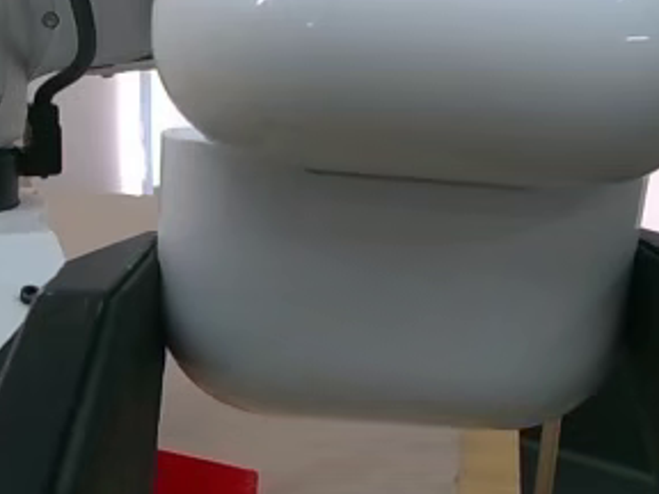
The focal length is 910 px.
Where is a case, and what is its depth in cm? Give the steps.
Pixel: (431, 188)
Edges: (165, 156), (641, 199)
Size in the image = sqrt((641 - 165)^2 + (199 - 156)^2) = 478 px
Actual size ≈ 4.7 cm
Depth = focal length * actual size / size in the image = 910 * 4.7 / 478 = 8.9 cm
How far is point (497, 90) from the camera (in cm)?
7.5
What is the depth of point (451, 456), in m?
0.38
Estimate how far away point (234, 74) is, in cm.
7.6
